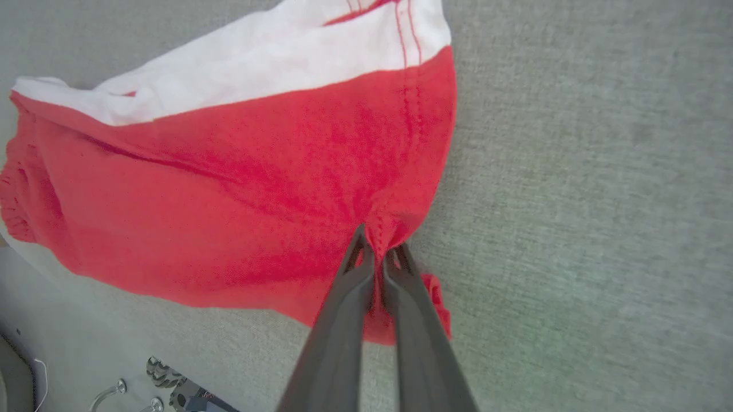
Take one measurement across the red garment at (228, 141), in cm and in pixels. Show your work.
Actual size ≈ 13.9 cm
Edge pixels: (228, 24), (228, 307)
Size in pixels = 307 - 24 = 283 px
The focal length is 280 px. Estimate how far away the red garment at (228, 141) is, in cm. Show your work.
Depth = focal length × actual size / size in pixels = 280 × 13.9 / 283 = 13.8 cm
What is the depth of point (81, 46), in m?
0.185
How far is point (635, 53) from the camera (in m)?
0.081
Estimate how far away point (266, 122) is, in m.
0.123
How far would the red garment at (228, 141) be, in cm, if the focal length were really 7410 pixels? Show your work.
Depth = focal length × actual size / size in pixels = 7410 × 13.9 / 283 = 364.0 cm
